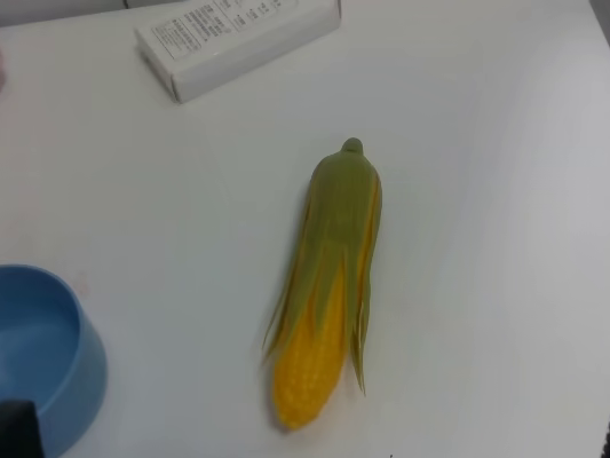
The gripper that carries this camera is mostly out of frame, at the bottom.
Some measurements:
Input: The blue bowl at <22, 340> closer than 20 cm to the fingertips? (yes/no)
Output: No
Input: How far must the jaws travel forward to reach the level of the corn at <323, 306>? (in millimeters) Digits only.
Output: 247
